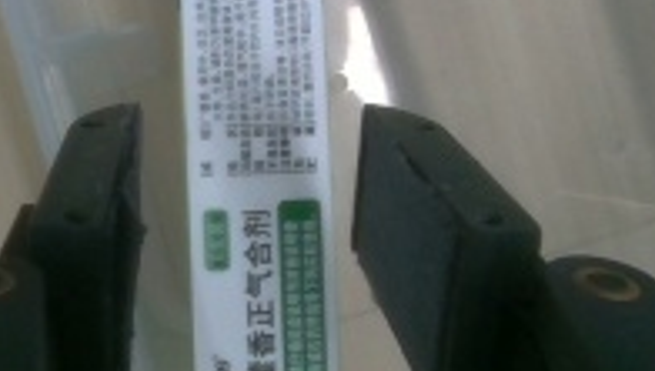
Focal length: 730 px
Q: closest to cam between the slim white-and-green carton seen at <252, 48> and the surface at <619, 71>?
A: slim white-and-green carton seen at <252, 48>
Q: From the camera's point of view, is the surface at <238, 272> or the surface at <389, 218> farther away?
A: surface at <238, 272>
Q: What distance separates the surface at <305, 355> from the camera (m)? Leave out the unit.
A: 0.142
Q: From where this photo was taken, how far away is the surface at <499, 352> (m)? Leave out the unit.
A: 0.082
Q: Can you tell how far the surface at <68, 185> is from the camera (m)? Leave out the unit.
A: 0.080
